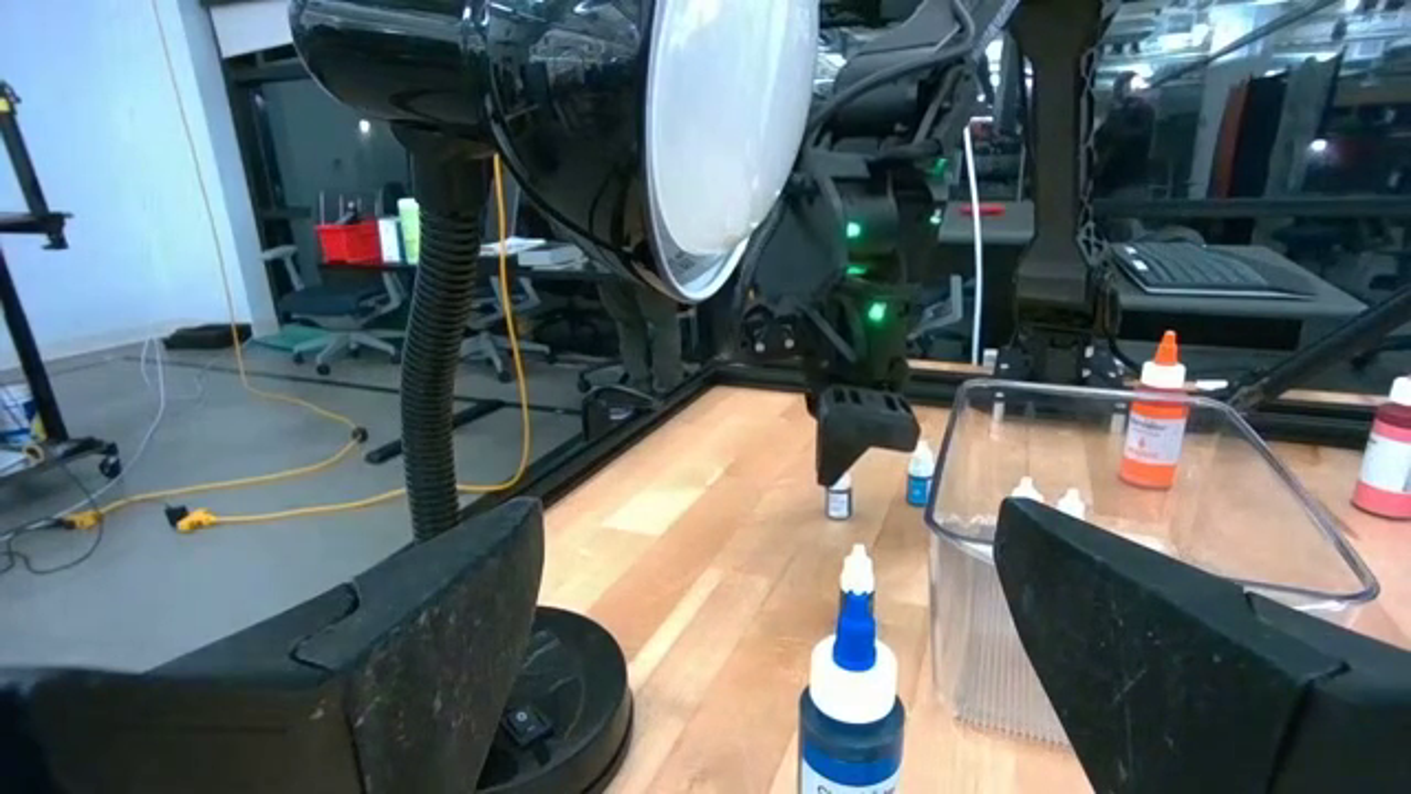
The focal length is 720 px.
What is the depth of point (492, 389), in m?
2.534
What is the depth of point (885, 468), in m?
0.595
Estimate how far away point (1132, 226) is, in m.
2.731
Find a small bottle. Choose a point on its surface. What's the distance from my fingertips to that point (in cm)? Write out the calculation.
Where the fingertips would meet: pixel (777, 530), depth ≈ 11.0 cm
Small bottle: pixel (849, 704), depth ≈ 21.5 cm
Forward = object depth − fingertip depth = 21.5 − 11.0 = 10.5 cm
Right of the fingertips ≈ 3.2 cm
Down from the fingertips ≈ 7.1 cm
Total distance = √(forward² + right² + down²) = √(10.5² + 3.2² + 7.1²) = 13.1 cm
